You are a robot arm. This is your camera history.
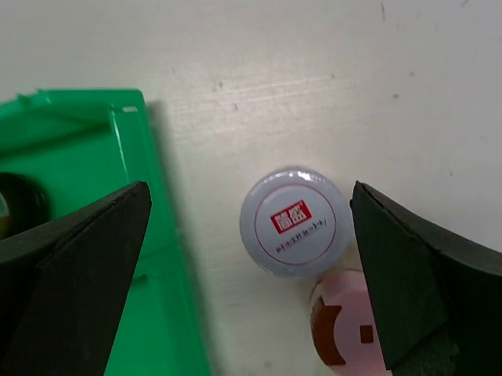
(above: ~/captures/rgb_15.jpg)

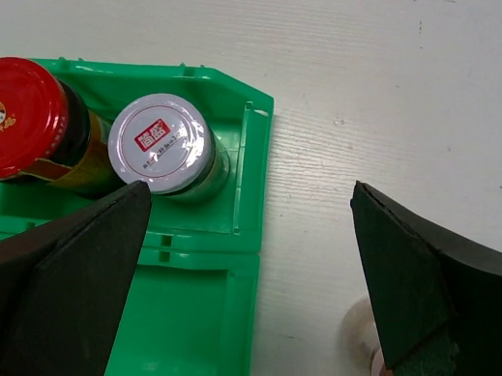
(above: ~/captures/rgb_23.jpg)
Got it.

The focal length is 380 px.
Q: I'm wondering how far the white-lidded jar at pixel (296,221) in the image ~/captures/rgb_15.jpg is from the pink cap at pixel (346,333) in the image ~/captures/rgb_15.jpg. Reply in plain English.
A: Somewhere around 0.062m.
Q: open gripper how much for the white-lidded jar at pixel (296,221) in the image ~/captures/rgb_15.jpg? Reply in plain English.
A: That'd be about 0.061m.
